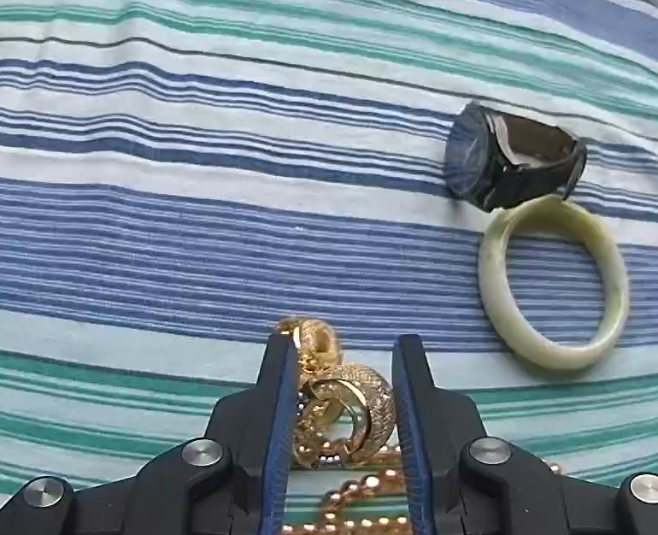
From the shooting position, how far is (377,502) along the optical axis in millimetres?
167

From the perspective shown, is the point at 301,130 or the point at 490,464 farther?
the point at 301,130

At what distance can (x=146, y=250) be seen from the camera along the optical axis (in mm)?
178

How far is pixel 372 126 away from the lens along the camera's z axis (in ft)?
0.72

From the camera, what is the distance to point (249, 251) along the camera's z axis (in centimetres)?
18.8

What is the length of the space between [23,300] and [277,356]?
10.8cm

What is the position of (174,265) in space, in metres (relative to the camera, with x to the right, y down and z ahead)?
(-0.054, 0.000, 0.180)

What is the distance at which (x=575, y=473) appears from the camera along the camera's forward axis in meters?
0.19

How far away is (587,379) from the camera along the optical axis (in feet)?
0.66

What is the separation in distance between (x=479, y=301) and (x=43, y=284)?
0.536ft

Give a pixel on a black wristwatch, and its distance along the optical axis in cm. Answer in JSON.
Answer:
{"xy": [513, 155], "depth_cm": 17.7}

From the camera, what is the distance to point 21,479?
0.14 m

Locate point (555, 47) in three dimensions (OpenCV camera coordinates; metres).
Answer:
(0.134, -0.127, 0.270)

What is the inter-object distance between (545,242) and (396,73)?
0.338ft

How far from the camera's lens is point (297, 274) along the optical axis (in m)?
0.19

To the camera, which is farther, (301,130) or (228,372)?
(301,130)

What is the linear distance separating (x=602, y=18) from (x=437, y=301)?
0.828ft

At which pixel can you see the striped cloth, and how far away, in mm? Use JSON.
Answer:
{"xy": [175, 36], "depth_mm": 213}

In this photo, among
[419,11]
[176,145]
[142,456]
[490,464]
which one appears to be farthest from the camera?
[419,11]

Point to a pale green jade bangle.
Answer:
(555, 301)
